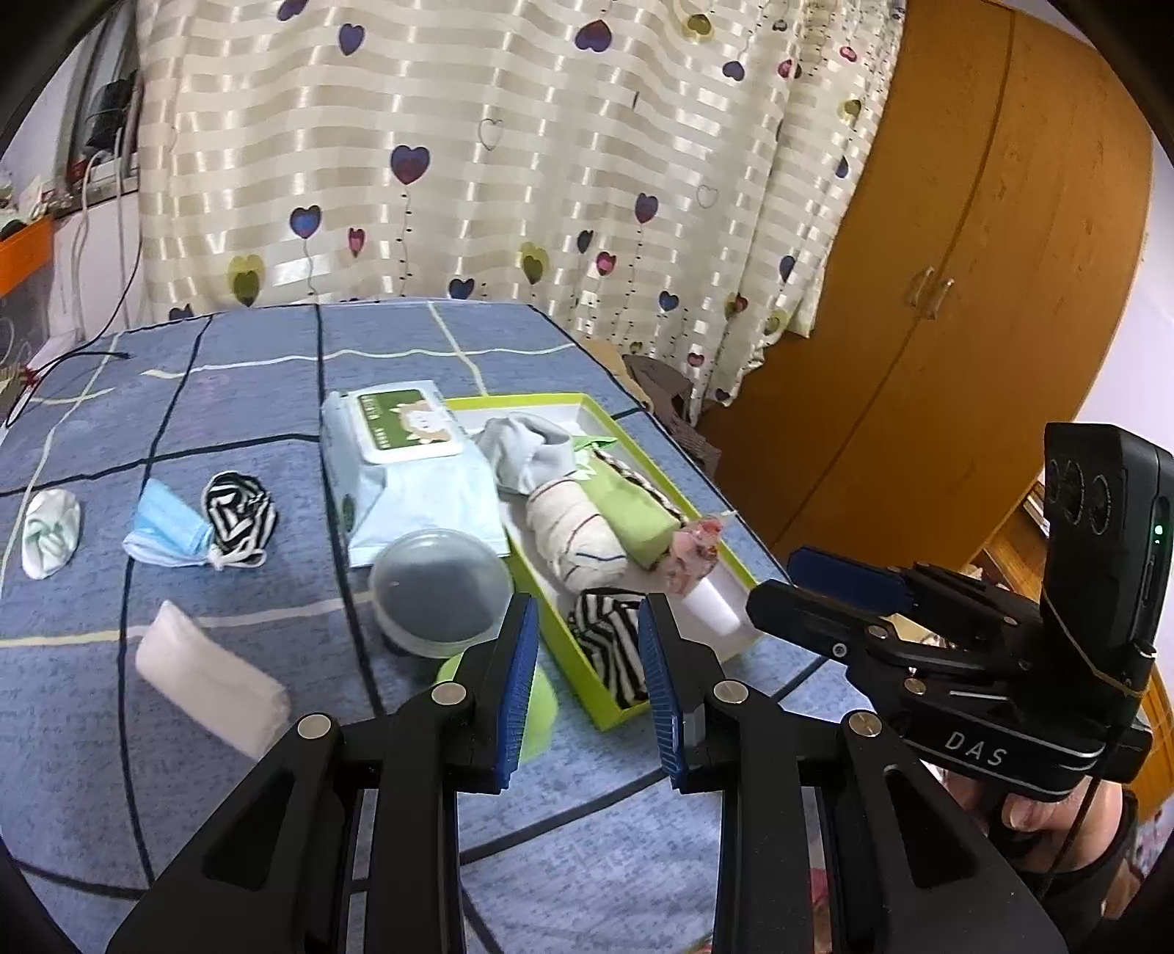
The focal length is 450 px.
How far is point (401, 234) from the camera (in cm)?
58.9
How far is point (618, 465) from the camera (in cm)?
36.1
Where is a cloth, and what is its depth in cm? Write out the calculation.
Location: (527, 452)
Edges: (510, 414), (545, 482)
Span in pixels = sqrt((545 - 510)^2 + (482 - 414)^2) = 76 px
Actual span: about 5.5 cm
Depth = focal length * actual span / span in pixels = 450 * 5.5 / 76 = 32.6 cm
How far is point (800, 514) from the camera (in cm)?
105.2
